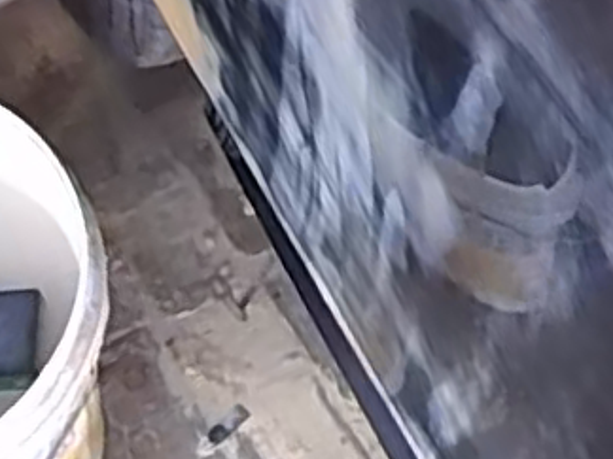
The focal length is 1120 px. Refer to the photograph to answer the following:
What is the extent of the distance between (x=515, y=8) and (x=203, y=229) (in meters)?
0.815

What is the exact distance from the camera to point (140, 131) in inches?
47.26

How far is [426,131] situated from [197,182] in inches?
30.18

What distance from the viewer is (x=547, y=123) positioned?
35.0 centimetres

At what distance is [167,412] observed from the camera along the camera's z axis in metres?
1.047

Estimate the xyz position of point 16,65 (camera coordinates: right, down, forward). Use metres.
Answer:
(-0.327, -0.186, 1.239)

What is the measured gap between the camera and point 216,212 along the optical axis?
1.151m

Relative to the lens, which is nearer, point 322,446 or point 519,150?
point 519,150

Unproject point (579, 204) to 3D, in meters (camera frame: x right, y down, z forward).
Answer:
(0.084, -0.008, 0.353)

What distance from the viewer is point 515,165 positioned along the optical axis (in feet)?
1.240

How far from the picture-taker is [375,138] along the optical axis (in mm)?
480

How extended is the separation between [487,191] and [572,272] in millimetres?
47

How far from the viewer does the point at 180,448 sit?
1031mm

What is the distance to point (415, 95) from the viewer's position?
423mm

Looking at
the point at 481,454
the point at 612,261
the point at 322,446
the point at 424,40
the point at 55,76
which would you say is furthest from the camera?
the point at 55,76

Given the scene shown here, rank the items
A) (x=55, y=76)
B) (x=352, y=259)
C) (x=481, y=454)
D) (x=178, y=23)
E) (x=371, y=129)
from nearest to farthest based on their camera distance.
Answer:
(x=371, y=129) → (x=481, y=454) → (x=352, y=259) → (x=178, y=23) → (x=55, y=76)

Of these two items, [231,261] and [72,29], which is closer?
[231,261]

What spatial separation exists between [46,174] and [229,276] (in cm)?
36.4

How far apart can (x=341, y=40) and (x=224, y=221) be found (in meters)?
0.689

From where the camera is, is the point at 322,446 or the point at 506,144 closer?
the point at 506,144

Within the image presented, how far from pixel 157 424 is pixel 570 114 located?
767mm

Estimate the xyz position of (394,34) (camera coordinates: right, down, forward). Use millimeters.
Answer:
(32, -72, 416)

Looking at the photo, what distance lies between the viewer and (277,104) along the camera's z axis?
1.978 ft
